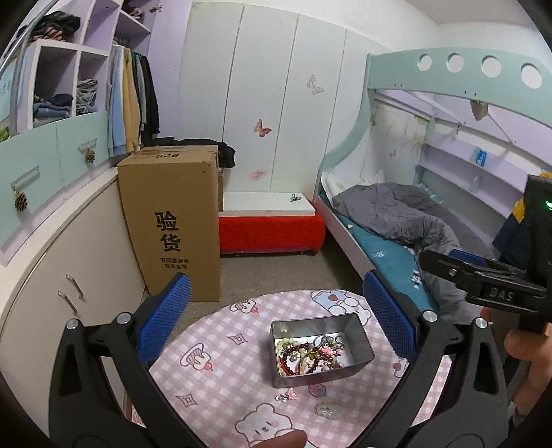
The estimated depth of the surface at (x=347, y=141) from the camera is 156.7 cm.
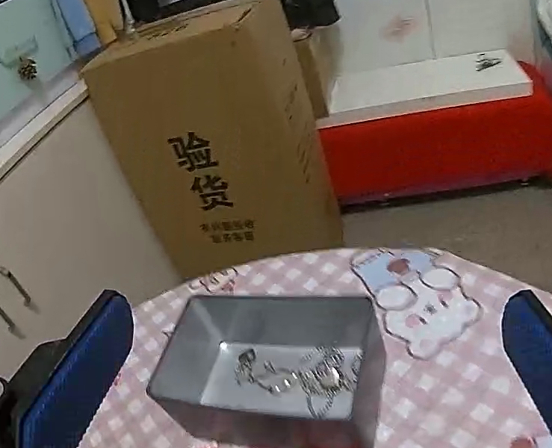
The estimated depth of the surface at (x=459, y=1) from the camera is 131.7 cm.
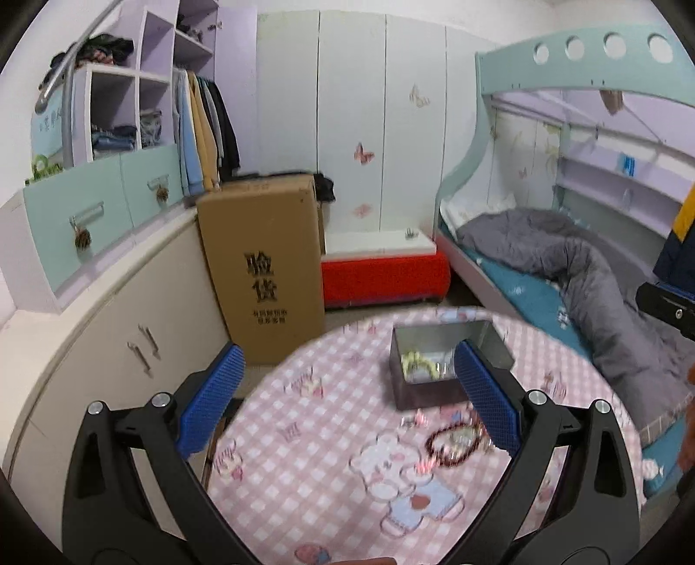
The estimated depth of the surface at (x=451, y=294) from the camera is 169.0 cm.
